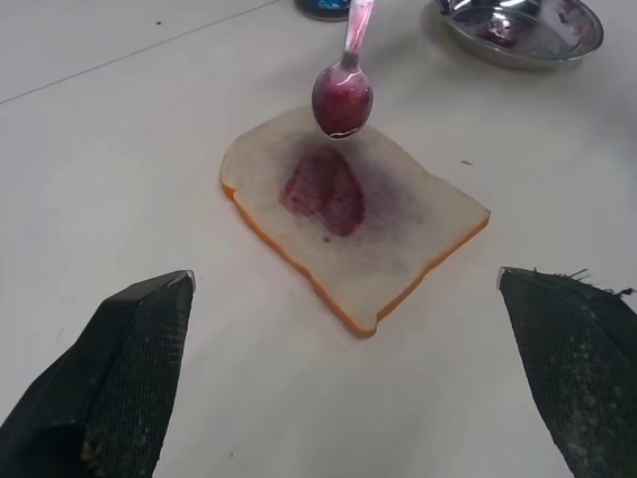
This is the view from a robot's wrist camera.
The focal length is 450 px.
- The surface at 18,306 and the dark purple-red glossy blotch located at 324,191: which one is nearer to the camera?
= surface at 18,306
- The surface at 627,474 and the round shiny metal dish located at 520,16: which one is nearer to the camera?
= surface at 627,474
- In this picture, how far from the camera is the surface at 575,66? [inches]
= 14.5
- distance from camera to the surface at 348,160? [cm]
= 25.6
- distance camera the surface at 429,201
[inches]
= 9.6
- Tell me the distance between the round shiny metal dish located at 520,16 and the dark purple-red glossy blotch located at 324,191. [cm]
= 29.5
